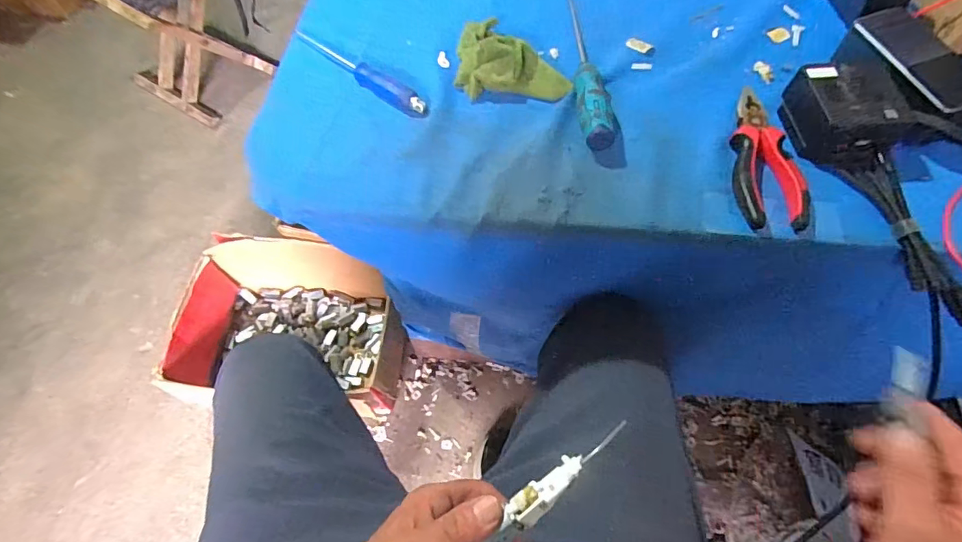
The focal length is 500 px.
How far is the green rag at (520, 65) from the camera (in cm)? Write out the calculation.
Edges: (453, 83), (571, 83)
Actual size parallel to the image plane ≈ 12.0 cm
Size in the image = 571 - 453 = 118 px
Depth = focal length * actual size / size in the image = 500 * 12.0 / 118 = 50.8 cm
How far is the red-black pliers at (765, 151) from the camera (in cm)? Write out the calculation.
Edges: (742, 91), (806, 229)
Actual size parallel to the image plane ≈ 13.7 cm
Size in the image = sqrt((806 - 742)^2 + (229 - 91)^2) = 152 px
Depth = focal length * actual size / size in the image = 500 * 13.7 / 152 = 45.1 cm
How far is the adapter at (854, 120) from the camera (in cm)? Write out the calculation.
Edges: (778, 112), (912, 112)
Actual size parallel to the image plane ≈ 12.2 cm
Size in the image = 912 - 778 = 134 px
Depth = focal length * actual size / size in the image = 500 * 12.2 / 134 = 45.5 cm
